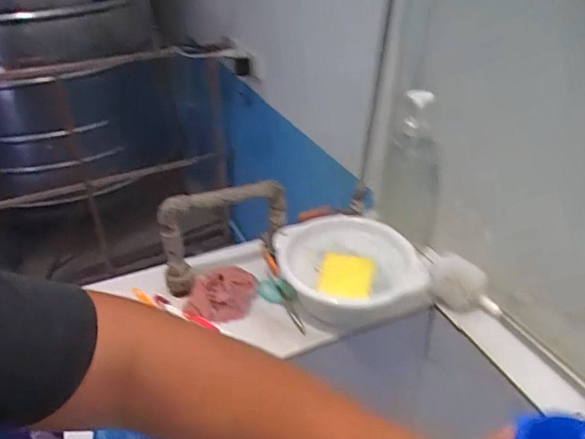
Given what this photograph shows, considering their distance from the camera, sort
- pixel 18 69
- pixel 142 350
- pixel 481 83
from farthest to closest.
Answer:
pixel 18 69, pixel 481 83, pixel 142 350

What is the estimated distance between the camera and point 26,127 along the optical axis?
1.706 metres

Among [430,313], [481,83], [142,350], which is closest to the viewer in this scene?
[142,350]

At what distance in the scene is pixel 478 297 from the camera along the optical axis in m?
0.688

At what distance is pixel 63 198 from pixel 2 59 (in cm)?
52.6

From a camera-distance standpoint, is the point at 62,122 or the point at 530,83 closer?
the point at 530,83

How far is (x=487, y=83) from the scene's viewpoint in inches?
25.08

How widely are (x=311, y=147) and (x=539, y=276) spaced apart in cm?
83.4

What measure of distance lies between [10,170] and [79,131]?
37.4 cm

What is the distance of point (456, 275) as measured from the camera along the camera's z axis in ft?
2.257

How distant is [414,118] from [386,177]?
0.145m

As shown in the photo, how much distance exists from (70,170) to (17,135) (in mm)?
215

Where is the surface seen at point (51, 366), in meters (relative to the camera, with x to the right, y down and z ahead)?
(-0.148, 0.090, 0.284)

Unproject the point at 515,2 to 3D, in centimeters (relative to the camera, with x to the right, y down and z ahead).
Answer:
(34.7, -33.7, 72.0)

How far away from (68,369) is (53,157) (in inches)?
64.14

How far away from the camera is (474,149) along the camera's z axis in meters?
0.730

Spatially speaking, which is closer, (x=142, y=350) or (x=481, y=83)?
(x=142, y=350)

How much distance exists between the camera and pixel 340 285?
73.3 cm

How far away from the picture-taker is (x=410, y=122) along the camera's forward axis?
2.285ft

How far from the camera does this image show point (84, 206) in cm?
184.4

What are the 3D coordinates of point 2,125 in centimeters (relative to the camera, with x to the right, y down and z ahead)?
(-106.6, -34.4, 169.8)

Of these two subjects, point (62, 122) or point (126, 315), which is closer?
point (126, 315)

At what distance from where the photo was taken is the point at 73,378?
28.7cm
